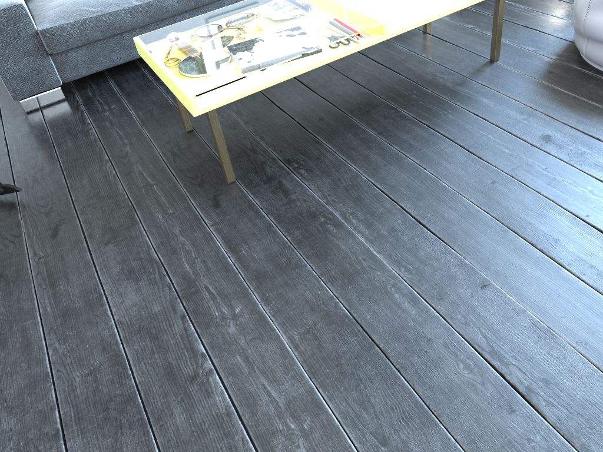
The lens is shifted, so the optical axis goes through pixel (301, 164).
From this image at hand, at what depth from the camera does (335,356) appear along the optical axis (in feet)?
3.96

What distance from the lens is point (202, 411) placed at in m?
1.15

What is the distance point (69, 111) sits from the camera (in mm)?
2389

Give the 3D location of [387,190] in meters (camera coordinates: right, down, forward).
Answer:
(0.27, 0.08, 1.64)

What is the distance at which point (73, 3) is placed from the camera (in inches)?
94.6

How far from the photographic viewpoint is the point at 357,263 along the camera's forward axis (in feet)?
4.65

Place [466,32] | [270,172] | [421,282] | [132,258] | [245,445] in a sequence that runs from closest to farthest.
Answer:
[245,445] → [421,282] → [132,258] → [270,172] → [466,32]

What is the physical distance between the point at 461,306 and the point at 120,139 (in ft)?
4.90

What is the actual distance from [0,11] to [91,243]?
1202mm

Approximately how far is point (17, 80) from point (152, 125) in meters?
0.70

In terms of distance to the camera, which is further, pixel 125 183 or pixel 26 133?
pixel 26 133

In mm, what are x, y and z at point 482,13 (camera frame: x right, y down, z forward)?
(907, -754, 2599)

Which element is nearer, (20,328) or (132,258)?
(20,328)

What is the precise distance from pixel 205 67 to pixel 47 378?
10.2 metres

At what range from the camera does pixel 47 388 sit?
49.2 inches

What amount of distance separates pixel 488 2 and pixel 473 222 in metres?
1.64

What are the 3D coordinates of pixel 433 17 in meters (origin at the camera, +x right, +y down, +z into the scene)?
(0.46, -0.51, 1.80)

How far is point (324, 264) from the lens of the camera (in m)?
1.43

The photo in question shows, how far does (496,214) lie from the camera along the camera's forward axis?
1.50 m

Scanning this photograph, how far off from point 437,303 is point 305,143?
0.82m

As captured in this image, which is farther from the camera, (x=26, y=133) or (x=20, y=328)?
(x=26, y=133)

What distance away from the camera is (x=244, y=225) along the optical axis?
5.28ft

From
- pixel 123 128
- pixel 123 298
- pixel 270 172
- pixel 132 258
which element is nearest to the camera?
pixel 123 298
